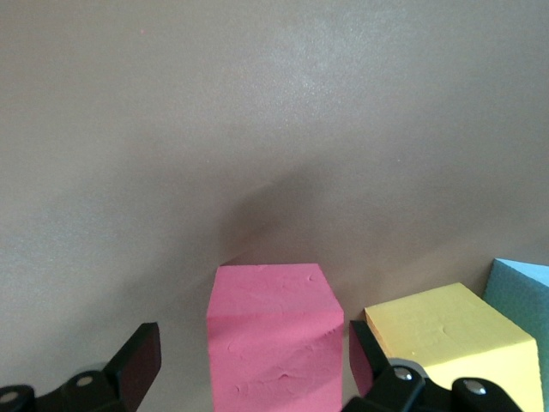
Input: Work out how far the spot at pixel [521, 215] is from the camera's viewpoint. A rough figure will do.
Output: 20 cm
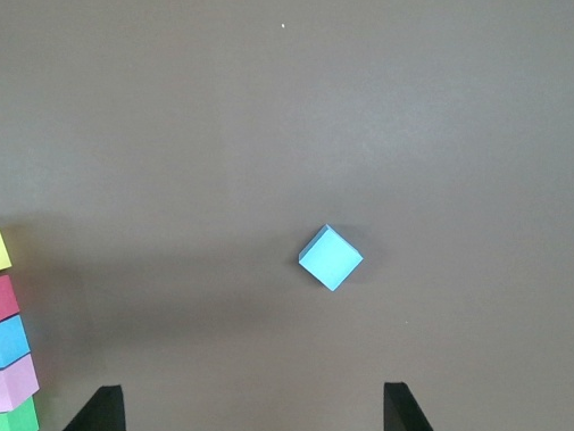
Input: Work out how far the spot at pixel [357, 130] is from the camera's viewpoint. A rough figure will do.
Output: 61 cm
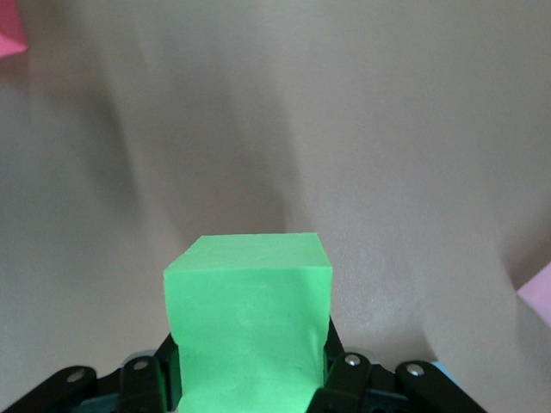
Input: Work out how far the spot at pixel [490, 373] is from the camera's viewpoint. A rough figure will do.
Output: 24 cm
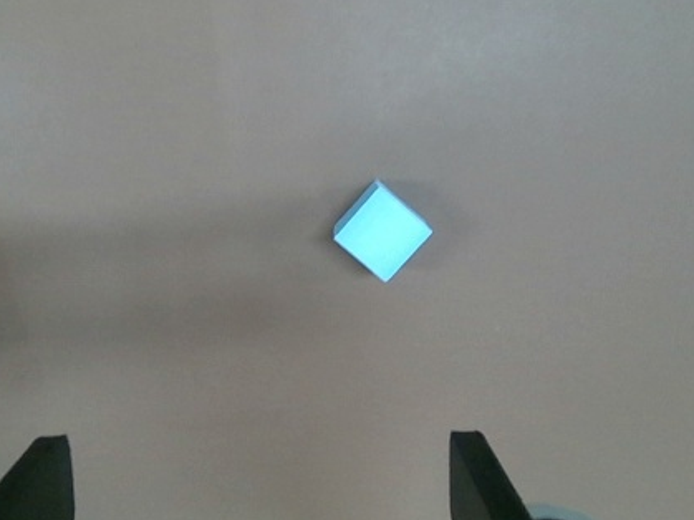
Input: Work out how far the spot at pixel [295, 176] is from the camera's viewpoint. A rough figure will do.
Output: 60 cm
